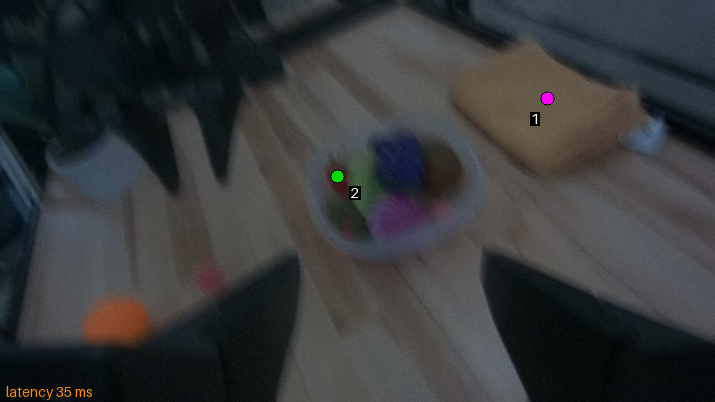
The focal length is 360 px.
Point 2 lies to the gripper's left.
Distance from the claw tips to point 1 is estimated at 15.8in.
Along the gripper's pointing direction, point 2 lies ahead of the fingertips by 11.4in.
